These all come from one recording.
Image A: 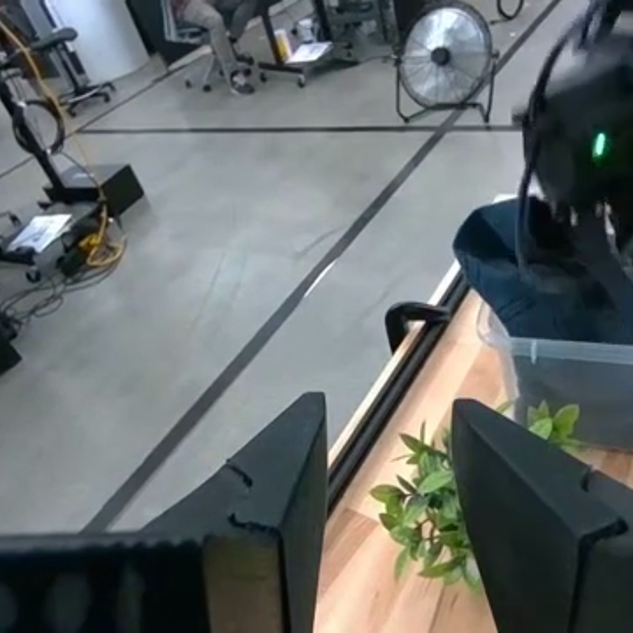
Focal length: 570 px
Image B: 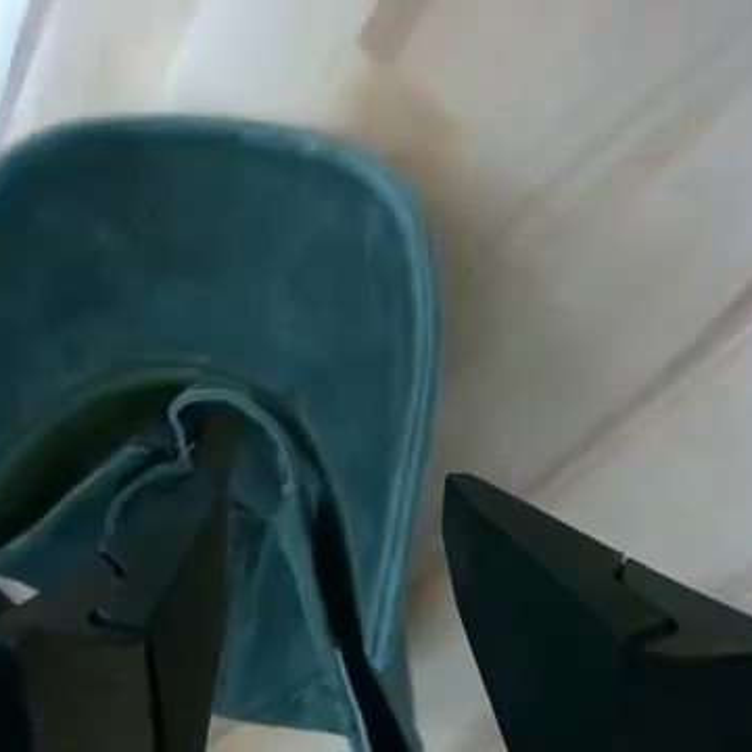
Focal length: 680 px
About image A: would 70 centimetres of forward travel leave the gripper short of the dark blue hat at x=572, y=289 No.
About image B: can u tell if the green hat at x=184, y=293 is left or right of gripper Left.
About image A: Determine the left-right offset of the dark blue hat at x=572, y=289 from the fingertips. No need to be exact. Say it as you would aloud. Seventeen centimetres right.
